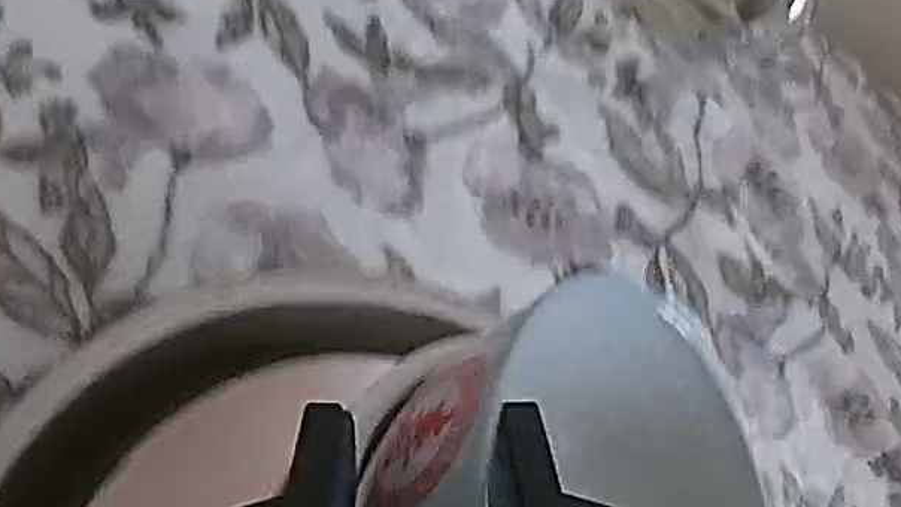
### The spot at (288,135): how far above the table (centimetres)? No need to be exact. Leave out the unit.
0

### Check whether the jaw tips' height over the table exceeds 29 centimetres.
no

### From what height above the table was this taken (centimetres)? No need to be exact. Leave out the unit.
26

